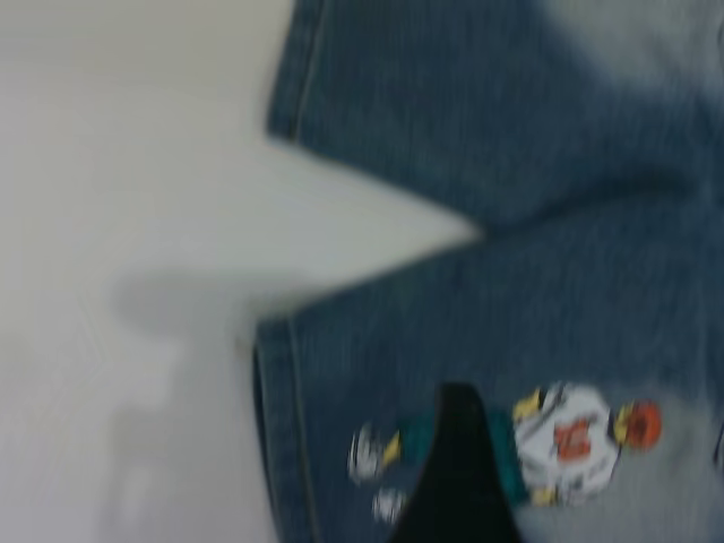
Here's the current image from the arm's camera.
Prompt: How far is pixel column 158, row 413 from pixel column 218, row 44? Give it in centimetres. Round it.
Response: 19 cm

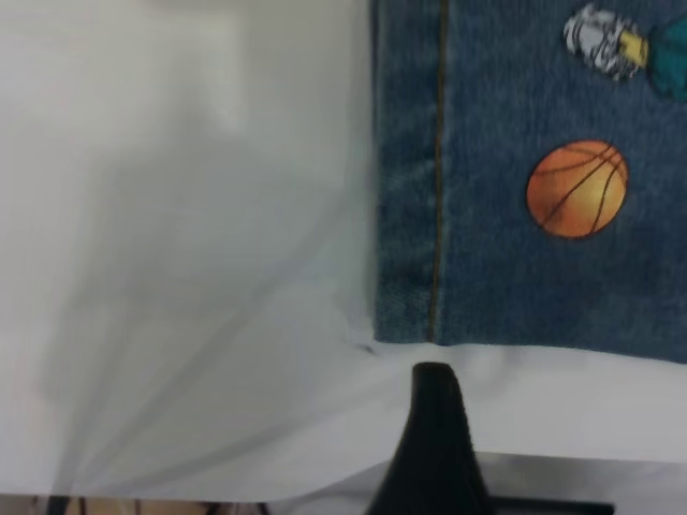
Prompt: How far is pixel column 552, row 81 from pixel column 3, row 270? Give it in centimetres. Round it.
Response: 15 cm

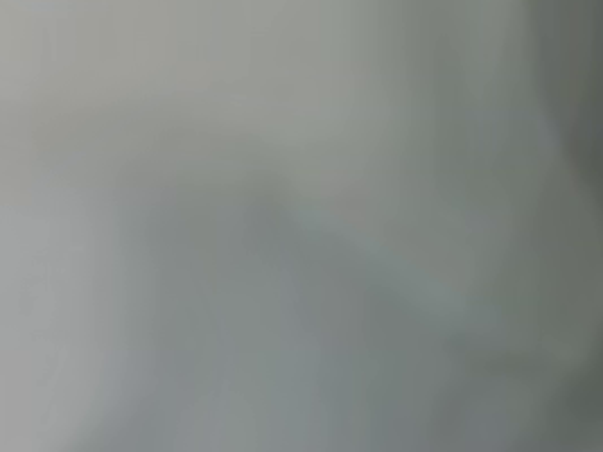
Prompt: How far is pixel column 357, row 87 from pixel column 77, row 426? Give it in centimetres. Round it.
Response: 4 cm

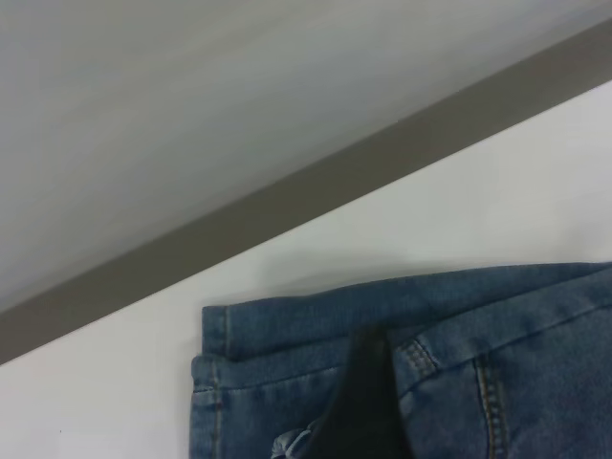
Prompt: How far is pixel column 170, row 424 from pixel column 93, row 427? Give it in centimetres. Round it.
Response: 5 cm

